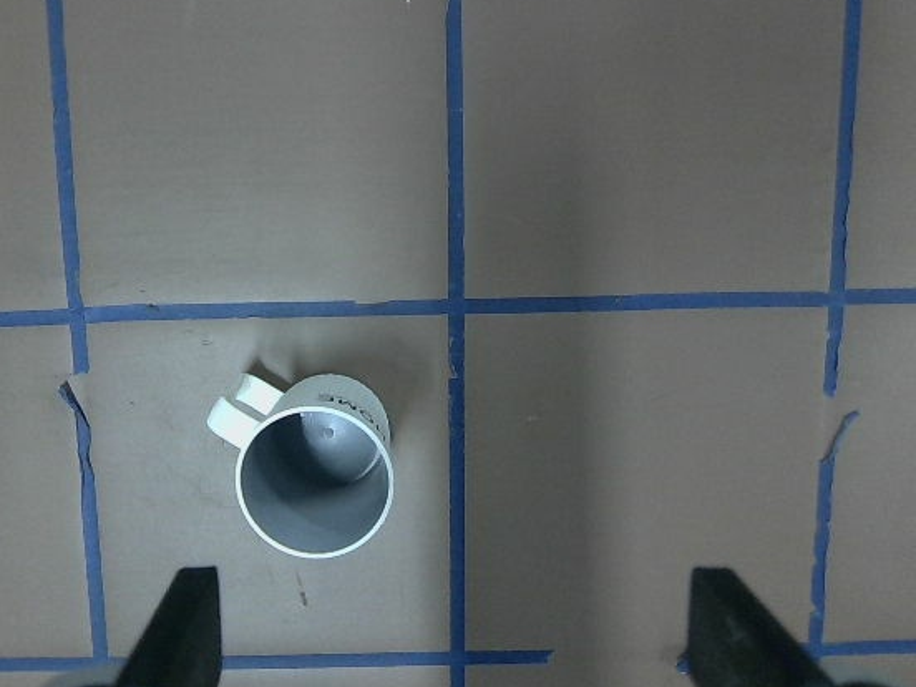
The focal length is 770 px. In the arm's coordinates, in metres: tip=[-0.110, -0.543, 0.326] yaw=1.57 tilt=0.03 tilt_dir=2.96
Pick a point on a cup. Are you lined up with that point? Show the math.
Cup: at (312, 473)
Going straight down, the gripper lands at: (410, 356)
Error right in the image ≈ -0.065 m
Error up in the image ≈ -0.074 m
Image right, in the arm's axes = (cos(yaw), sin(yaw)) = (cos(1.57), sin(1.57)) = (0.001, 1.000)
Image up, in the arm's axes = (-sin(yaw), cos(yaw)) = (-1.000, 0.001)
Move = error right × image right + error up × image up = -0.065 × (0.001, 1.000) + (-0.074) × (-1.000, 0.001) = (0.074, -0.065) m
Target = tip + move = (-0.110, -0.543) + (0.074, -0.065) = (-0.036, -0.608) m
Distance to move = √(0.074² + (-0.065)²) = 0.098 m
Lined up (within 0.02 m)? 0.098 ≥ 0.02, so no
